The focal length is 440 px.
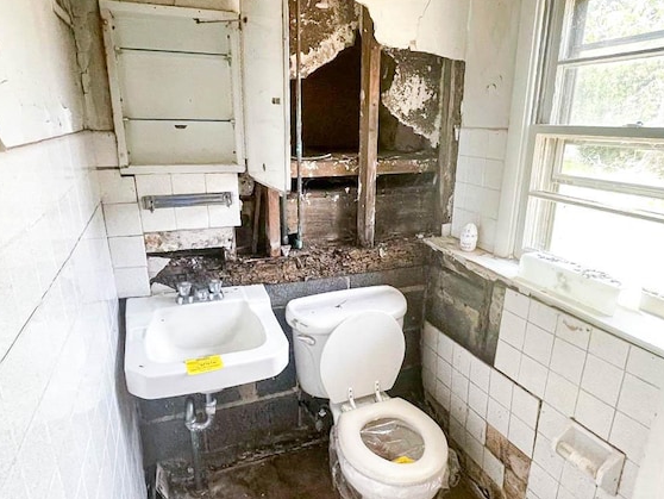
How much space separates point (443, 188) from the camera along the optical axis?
2.07 meters

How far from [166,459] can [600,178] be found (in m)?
2.03

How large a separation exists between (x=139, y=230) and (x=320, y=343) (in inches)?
32.6

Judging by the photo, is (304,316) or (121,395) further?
(304,316)

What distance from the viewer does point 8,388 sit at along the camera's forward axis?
57cm

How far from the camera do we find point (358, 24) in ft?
6.11

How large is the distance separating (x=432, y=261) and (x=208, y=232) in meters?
1.05

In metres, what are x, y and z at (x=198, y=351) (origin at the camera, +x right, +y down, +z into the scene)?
(-0.52, 0.40, 1.72)

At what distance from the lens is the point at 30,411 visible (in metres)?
0.64

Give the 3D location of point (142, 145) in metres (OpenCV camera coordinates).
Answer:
(-0.70, -0.38, 1.65)

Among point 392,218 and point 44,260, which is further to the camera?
point 392,218

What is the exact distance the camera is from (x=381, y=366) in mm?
1870

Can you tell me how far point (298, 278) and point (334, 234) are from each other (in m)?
0.30

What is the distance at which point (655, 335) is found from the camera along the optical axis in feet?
3.79

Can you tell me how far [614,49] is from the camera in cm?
135

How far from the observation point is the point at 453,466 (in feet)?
6.05

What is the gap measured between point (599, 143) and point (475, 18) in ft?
2.52

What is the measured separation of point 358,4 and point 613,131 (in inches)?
43.6

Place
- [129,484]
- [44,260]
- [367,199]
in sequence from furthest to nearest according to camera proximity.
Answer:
1. [367,199]
2. [129,484]
3. [44,260]

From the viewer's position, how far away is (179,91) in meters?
1.65

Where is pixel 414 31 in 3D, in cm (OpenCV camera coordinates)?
(34, -90, 181)

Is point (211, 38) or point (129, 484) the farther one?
point (211, 38)

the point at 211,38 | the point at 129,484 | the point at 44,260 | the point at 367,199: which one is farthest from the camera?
the point at 367,199
